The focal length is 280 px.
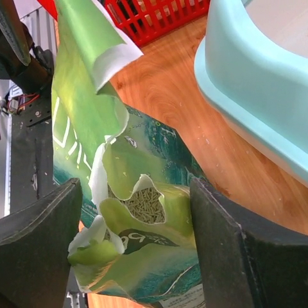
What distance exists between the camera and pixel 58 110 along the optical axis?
228 millimetres

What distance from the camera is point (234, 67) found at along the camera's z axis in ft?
0.819

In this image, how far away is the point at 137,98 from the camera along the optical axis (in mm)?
461

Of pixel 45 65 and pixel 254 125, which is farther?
pixel 45 65

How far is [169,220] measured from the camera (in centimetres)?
13.3

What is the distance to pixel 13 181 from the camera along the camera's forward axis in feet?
1.517

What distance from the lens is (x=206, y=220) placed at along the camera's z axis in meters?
0.117

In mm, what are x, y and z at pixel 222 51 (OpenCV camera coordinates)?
(61, -92, 252)

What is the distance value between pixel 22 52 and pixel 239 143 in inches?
10.91

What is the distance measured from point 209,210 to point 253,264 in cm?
4.1

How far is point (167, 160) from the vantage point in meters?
0.247

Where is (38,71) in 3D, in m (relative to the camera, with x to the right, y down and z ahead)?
(-0.222, -0.159, 0.514)

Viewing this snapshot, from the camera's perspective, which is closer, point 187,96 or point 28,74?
point 187,96

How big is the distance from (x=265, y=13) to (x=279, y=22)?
0.039m

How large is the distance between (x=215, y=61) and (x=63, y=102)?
153mm

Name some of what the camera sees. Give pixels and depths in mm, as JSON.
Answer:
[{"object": "litter box wall", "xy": [302, 128], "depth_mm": 225}]

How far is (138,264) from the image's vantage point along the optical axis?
15.8 cm

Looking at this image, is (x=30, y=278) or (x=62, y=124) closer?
(x=30, y=278)
